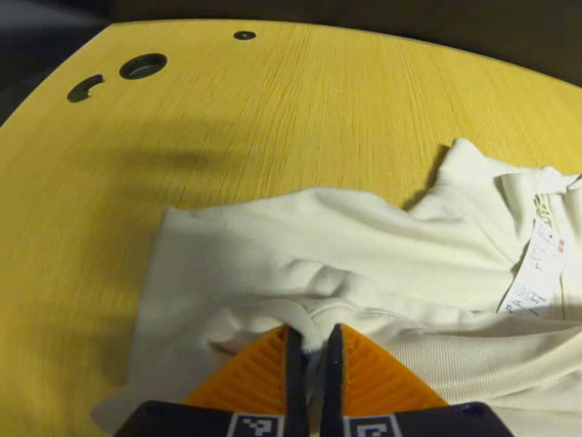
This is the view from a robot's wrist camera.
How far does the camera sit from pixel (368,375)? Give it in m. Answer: 0.10 metres, roughly.
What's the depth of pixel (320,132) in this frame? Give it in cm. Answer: Approximately 26 centimetres.
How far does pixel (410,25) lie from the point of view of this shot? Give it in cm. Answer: About 30 centimetres from the camera.
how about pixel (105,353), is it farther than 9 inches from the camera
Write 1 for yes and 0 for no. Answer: 0
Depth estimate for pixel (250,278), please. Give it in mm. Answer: Pixel (250,278) sits about 174 millimetres away.
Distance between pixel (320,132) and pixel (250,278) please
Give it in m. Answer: Roughly 0.16 metres.
